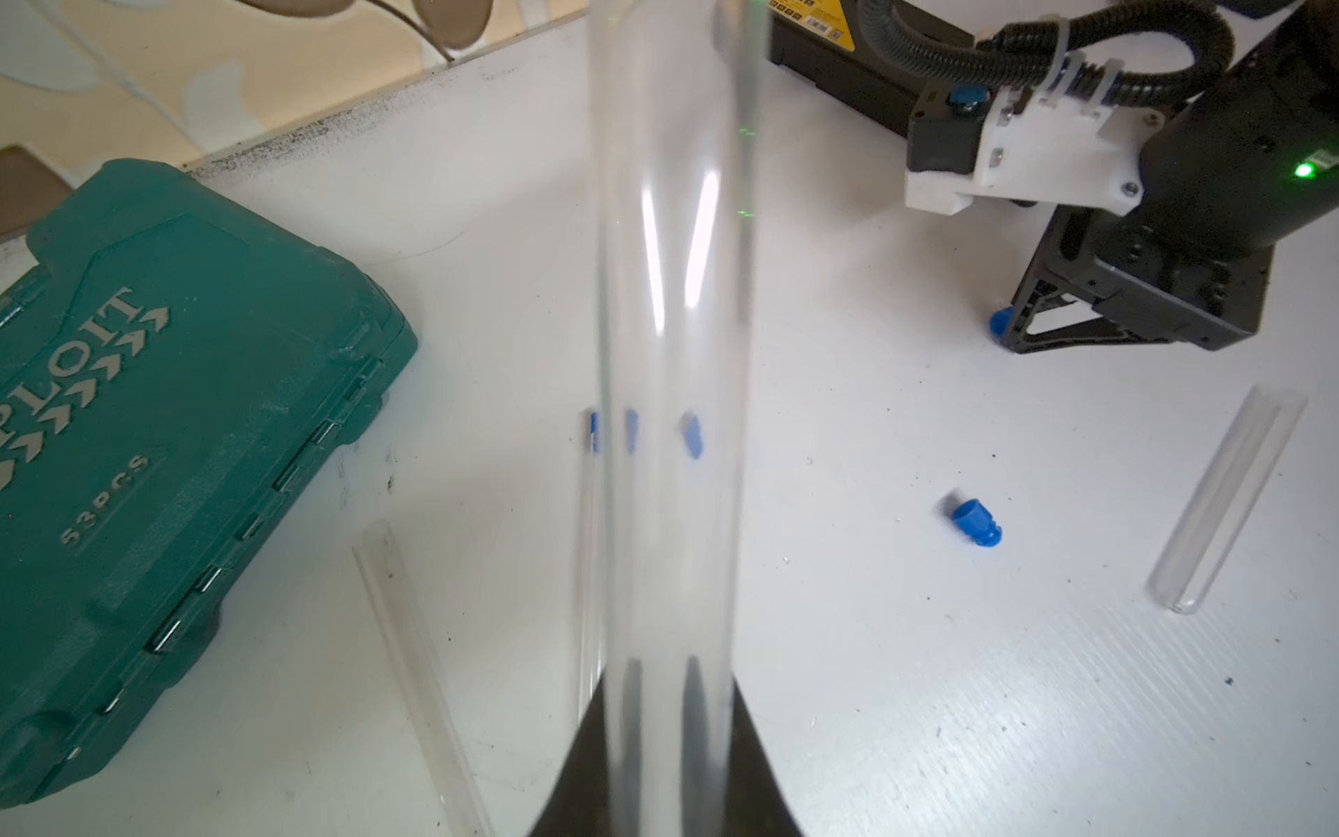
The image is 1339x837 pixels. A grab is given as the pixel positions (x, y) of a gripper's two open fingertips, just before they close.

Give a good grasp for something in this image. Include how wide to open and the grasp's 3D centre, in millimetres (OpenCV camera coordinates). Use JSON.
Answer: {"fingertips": [[955, 552], [992, 502]], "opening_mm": 35, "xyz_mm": [160, 53, 244]}

